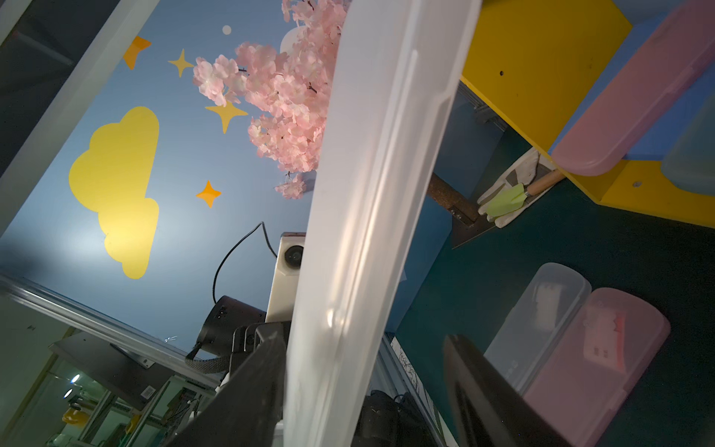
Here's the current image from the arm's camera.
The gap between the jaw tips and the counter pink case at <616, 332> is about 39.2 cm.
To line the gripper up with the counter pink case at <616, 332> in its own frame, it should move 31.3 cm to the right and 17.8 cm down.
